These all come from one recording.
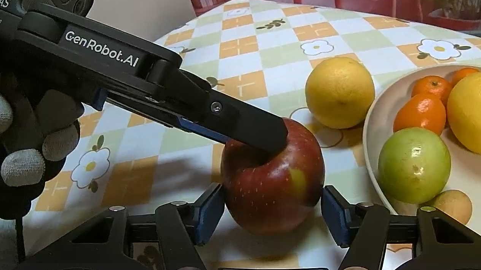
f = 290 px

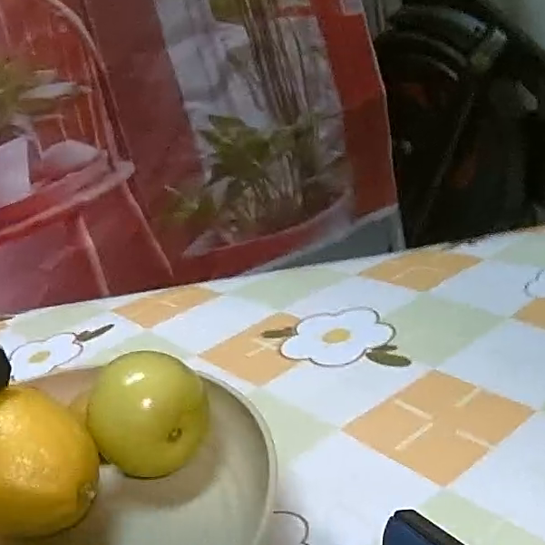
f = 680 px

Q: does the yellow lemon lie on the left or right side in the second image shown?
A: left
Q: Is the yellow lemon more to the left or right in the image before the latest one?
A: right
